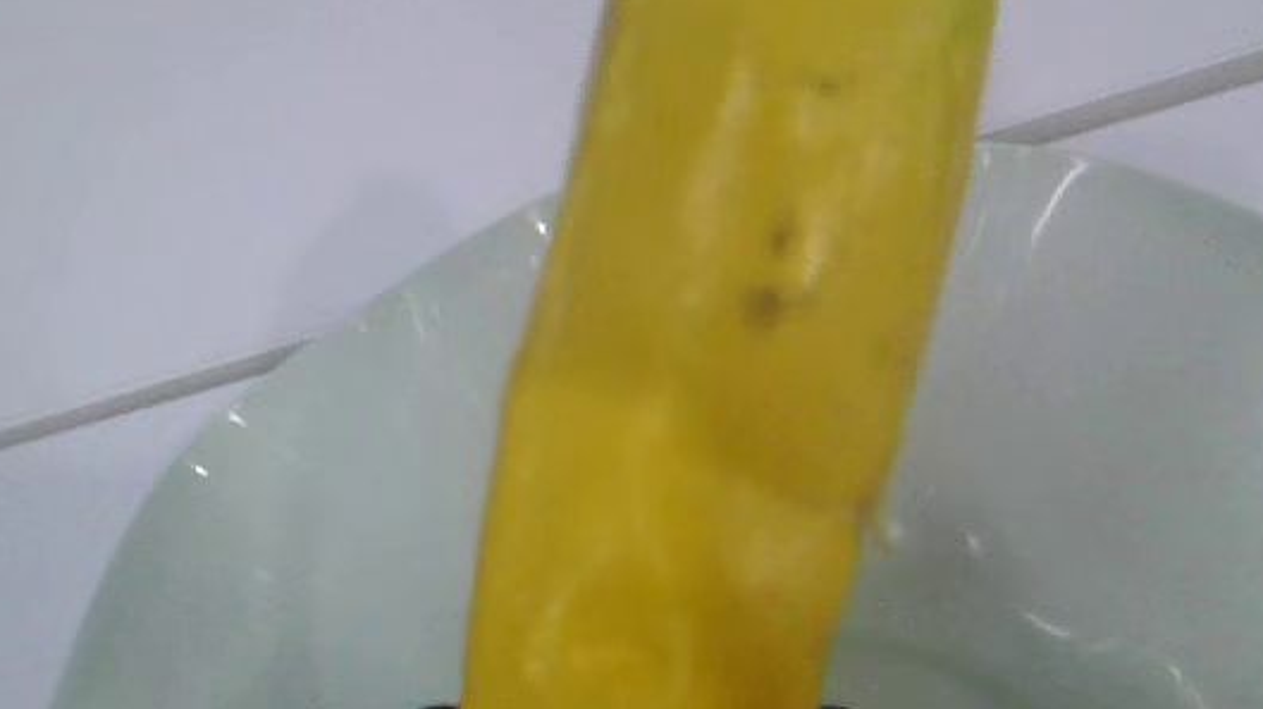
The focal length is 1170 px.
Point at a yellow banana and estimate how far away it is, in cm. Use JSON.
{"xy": [719, 361], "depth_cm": 9.5}
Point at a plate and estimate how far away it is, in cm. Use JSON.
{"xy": [1106, 640], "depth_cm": 19.1}
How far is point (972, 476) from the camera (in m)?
0.197
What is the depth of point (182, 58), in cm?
28.6
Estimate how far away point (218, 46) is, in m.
0.287
